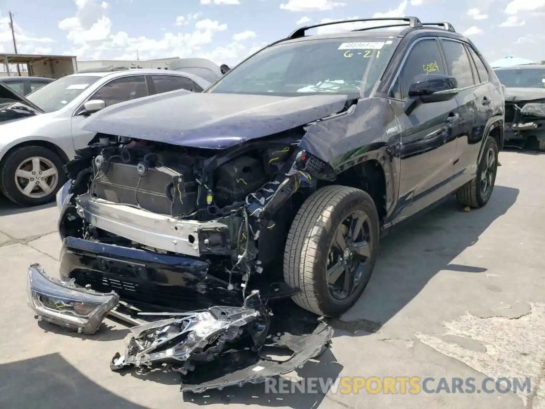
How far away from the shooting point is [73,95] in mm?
6398

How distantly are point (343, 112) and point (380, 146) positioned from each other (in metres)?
0.37

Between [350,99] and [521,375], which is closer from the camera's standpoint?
[521,375]

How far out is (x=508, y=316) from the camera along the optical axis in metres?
3.13

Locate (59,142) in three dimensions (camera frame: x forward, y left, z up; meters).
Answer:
(5.97, 2.73, 0.79)

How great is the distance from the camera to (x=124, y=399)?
2.36 meters

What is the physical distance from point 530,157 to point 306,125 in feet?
25.1

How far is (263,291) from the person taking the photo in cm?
268

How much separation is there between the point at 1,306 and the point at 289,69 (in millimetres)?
2841

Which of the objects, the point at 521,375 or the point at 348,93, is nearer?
the point at 521,375

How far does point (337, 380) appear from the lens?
8.20 ft

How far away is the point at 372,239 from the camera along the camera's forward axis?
3.19m

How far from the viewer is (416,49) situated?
3.77m

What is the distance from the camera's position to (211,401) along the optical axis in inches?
92.6

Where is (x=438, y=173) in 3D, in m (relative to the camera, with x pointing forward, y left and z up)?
(4.01, -1.43, 0.27)

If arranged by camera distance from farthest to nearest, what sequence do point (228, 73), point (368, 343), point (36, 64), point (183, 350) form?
point (36, 64)
point (228, 73)
point (368, 343)
point (183, 350)

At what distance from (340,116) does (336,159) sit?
0.34m

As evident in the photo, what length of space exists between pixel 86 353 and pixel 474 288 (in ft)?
9.03

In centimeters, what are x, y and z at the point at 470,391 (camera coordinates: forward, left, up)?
(241, -102, -96)

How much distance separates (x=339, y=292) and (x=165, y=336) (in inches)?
45.8

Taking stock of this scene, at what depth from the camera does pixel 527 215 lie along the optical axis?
527cm

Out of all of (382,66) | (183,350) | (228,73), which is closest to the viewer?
(183,350)
